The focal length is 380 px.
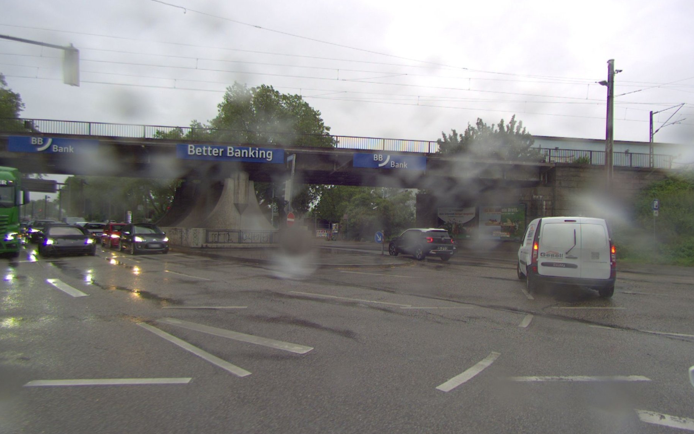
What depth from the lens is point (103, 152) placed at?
24.1m

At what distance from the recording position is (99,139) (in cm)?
2297

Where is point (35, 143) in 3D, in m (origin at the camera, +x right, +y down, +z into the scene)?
(-18.68, -4.22, 22.37)

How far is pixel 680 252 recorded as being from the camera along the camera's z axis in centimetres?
2130

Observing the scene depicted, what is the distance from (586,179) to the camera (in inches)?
1082

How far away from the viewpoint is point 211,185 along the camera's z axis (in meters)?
27.9

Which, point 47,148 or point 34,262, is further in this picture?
point 47,148

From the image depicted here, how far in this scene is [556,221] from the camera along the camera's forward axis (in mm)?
8357

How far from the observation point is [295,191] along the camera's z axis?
166 feet

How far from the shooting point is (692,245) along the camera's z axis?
21.6 m

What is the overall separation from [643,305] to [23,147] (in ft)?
97.6

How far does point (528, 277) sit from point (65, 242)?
60.7ft

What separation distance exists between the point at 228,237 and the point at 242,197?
454 cm

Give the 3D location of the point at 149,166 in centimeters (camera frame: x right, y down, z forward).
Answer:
(-1466, -355, 2771)

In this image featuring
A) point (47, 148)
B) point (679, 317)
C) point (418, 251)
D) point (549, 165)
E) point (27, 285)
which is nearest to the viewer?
point (679, 317)

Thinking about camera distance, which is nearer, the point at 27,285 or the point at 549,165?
the point at 27,285

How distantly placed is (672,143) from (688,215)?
1866 inches

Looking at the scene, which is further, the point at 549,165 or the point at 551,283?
the point at 549,165

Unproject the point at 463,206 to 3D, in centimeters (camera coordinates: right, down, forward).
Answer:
(964, -84, 3138)

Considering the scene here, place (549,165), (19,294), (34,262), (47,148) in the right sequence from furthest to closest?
1. (549,165)
2. (47,148)
3. (34,262)
4. (19,294)

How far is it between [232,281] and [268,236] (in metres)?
16.7

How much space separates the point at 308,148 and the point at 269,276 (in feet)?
49.5

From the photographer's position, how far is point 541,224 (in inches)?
334
